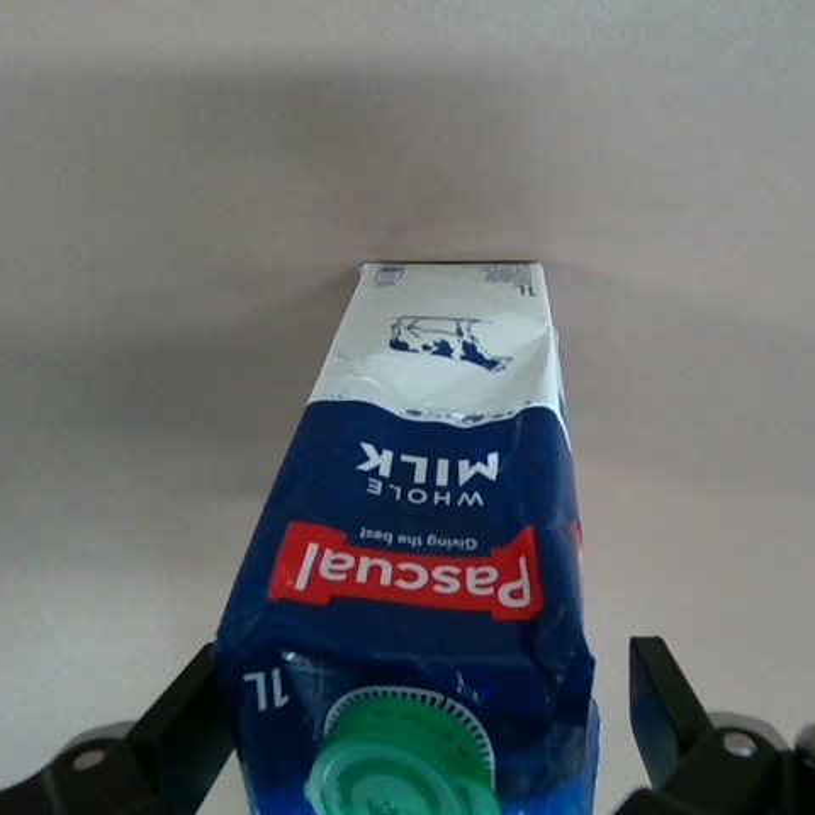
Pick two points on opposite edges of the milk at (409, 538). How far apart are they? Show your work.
Real size ≈ 7.2 cm
Edges: (252, 538), (581, 538)
Apparent size = 581 - 252 = 329 px
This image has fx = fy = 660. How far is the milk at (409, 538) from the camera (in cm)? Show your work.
Distance = focal length * real size / apparent size = 660 * 7.2 / 329 = 14.4 cm
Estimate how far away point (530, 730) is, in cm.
11.3
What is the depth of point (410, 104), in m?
0.24
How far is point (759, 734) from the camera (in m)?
0.11
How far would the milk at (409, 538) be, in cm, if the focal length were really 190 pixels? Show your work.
Distance = focal length * real size / apparent size = 190 * 7.2 / 329 = 4.2 cm
